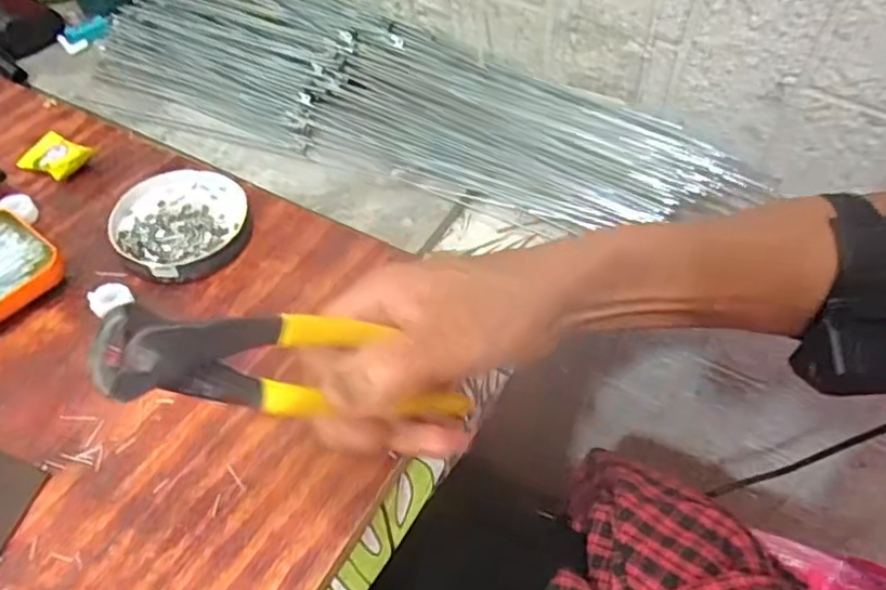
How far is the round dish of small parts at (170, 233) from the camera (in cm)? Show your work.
Edge pixels: (107, 226), (250, 226)
Physical size ≈ 9.1 cm
Size in the image = 250 - 107 = 143 px
Focal length ≈ 690 px
Distance = focal length · physical size / size in the image = 690 · 9.1 / 143 = 43.9 cm
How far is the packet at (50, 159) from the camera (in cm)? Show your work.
Edge pixels: (16, 166), (92, 151)
Physical size ≈ 5.2 cm
Size in the image = √((92 - 16)² + (166 - 151)²) = 77 px
Distance = focal length · physical size / size in the image = 690 · 5.2 / 77 = 46.6 cm
